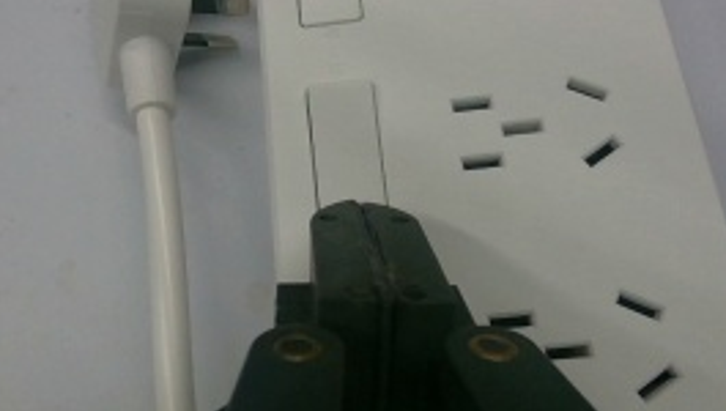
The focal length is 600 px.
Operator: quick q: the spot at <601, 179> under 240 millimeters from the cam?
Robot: yes
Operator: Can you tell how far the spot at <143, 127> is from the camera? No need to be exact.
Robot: About 123 millimeters from the camera.
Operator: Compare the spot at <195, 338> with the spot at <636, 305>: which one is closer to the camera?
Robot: The spot at <636, 305> is closest.
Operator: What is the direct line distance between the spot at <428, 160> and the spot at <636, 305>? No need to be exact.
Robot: Around 46 millimeters.
